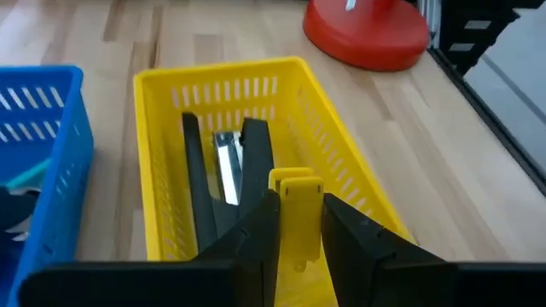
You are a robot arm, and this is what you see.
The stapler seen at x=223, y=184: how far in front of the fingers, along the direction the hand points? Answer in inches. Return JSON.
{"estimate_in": 2.1}
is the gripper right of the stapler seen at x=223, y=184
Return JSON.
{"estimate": true}
